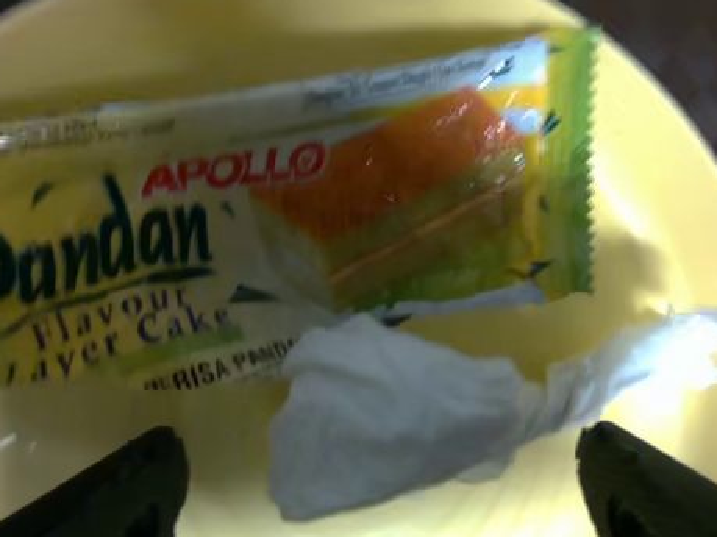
1. Work out which of the spot at pixel <30, 217> and the spot at pixel <588, 314> is closer to the camera.
The spot at pixel <30, 217>
2. Camera distance of the spot at pixel <266, 177>? [inches]
Approx. 3.7 in
3. I need to know: is the spot at pixel <585, 152> over 2 in from the camera? Yes or no?
Yes
